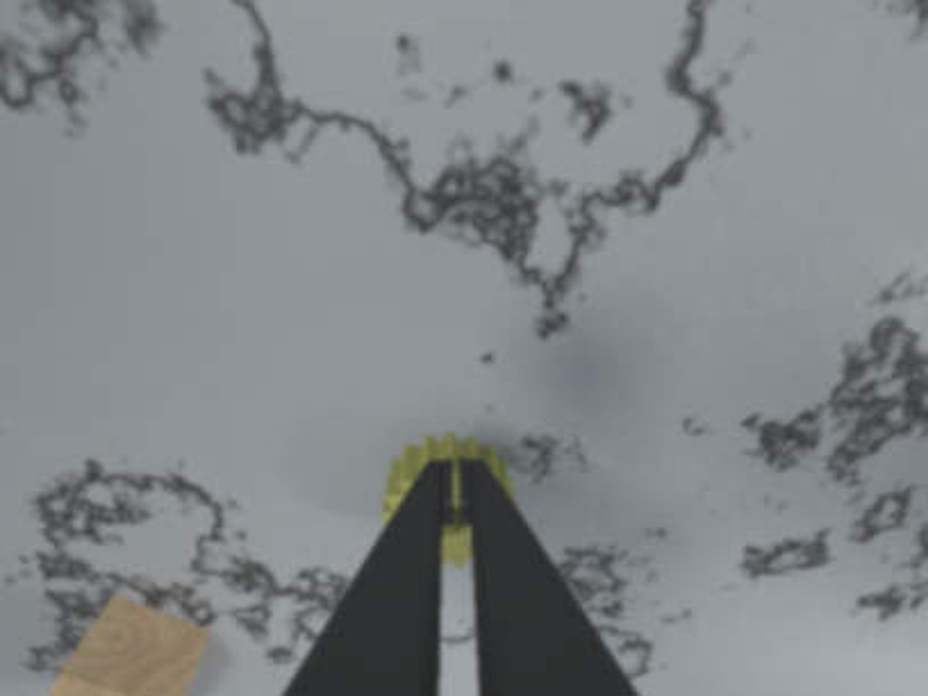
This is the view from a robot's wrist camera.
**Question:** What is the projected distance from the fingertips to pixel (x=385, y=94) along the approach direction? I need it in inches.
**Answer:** 2.2

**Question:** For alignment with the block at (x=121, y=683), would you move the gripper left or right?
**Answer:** left

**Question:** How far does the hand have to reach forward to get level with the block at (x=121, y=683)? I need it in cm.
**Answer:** 2.7

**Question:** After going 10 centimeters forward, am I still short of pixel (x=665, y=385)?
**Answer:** nope

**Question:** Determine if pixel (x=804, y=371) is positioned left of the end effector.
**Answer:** nope

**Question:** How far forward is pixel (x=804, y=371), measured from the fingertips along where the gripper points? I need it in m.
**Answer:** 0.056

